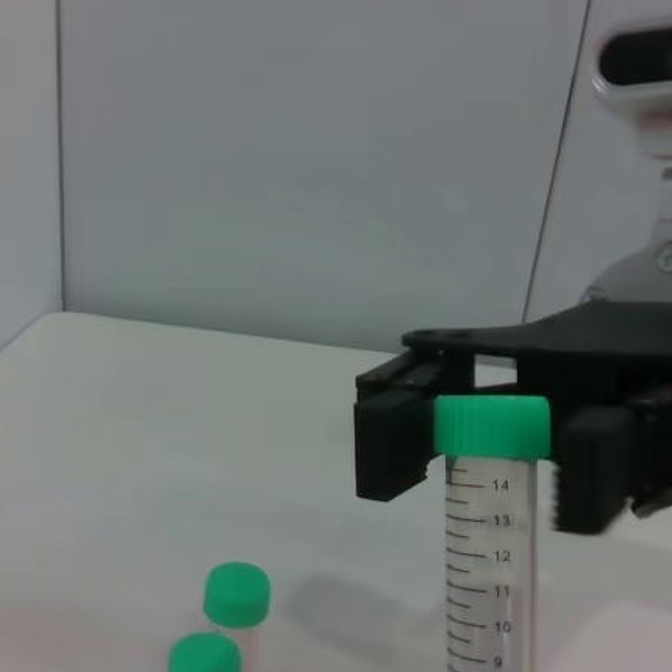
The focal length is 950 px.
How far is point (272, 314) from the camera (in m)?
0.784
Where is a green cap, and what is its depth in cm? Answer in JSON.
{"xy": [238, 586], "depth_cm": 29.5}
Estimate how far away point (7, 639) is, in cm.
43.2
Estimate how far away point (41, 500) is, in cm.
53.4
